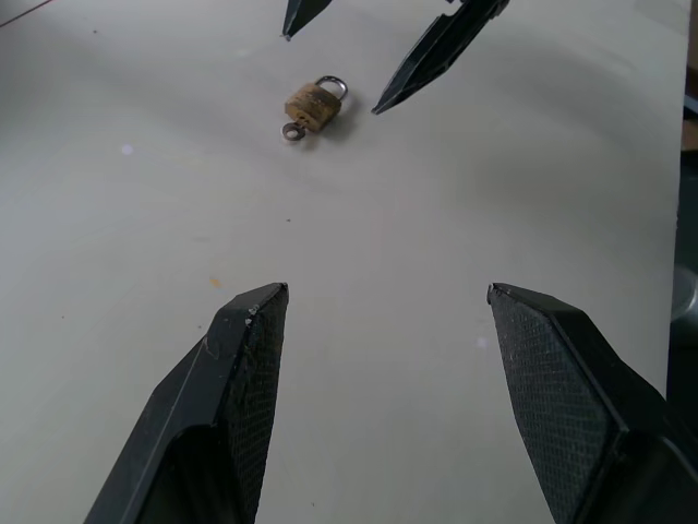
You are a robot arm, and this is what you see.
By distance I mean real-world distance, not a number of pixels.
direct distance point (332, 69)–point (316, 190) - 9.2 cm
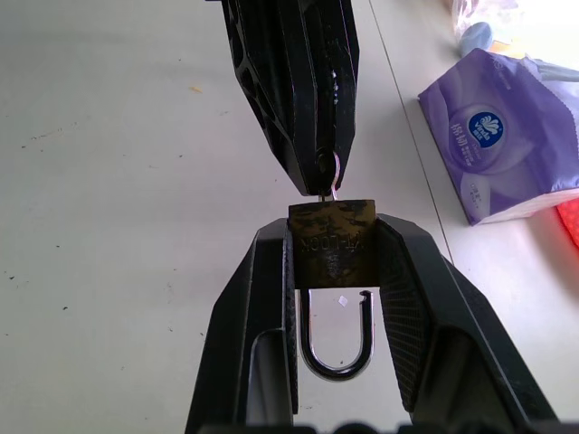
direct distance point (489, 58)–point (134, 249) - 25.0 cm
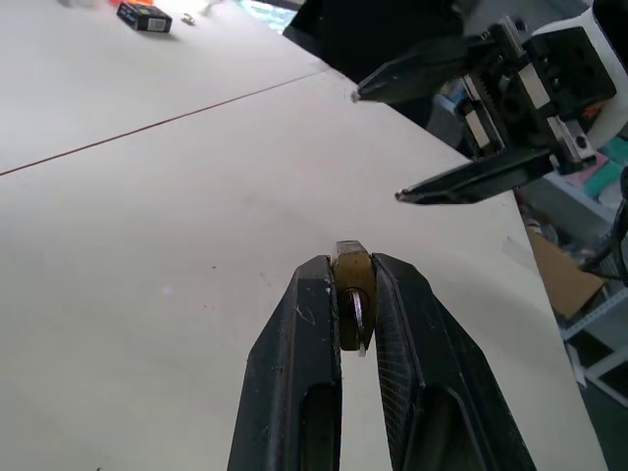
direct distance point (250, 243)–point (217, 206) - 3.3 cm
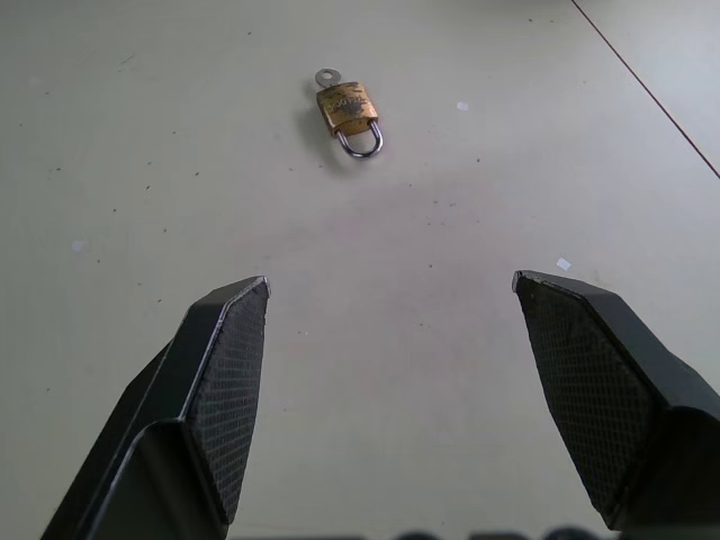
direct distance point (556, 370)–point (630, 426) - 2.3 cm
